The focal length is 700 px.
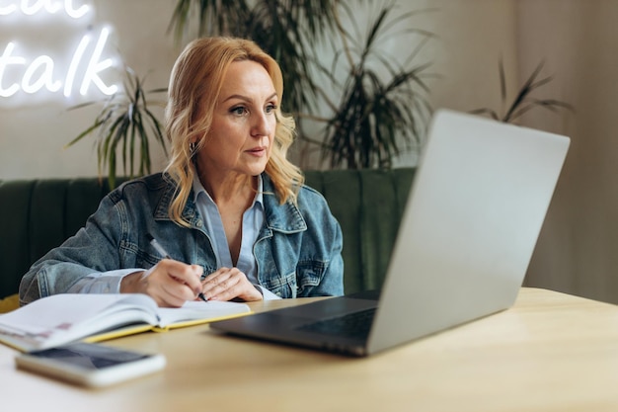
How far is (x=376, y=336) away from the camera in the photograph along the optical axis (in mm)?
780

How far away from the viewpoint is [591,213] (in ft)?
8.79

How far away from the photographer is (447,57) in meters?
3.22

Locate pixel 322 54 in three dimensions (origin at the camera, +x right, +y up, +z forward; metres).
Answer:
(0.06, 0.67, 3.11)

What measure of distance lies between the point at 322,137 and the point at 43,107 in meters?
1.16

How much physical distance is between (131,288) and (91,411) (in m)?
0.62

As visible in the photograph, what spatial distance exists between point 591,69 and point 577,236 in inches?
25.5

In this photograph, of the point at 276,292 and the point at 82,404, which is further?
the point at 276,292

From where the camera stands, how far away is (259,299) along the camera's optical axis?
4.70ft

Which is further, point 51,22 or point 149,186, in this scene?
point 51,22

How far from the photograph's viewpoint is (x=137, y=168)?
2.86 m

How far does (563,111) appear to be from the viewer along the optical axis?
9.35ft

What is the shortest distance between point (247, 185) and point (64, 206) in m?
0.72

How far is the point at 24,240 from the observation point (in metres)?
2.20

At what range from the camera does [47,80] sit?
2.74m

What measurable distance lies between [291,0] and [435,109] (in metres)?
0.85

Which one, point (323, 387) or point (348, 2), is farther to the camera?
point (348, 2)

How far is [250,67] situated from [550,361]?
3.94ft

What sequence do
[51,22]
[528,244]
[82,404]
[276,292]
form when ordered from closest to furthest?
[82,404] < [528,244] < [276,292] < [51,22]

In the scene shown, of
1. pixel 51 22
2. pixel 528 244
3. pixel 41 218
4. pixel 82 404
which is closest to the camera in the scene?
pixel 82 404

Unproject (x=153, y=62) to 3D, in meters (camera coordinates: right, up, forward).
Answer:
(-0.63, 0.58, 2.87)

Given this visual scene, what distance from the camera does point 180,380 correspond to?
750 mm

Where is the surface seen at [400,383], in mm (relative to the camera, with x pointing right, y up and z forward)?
(93, -181, 716)
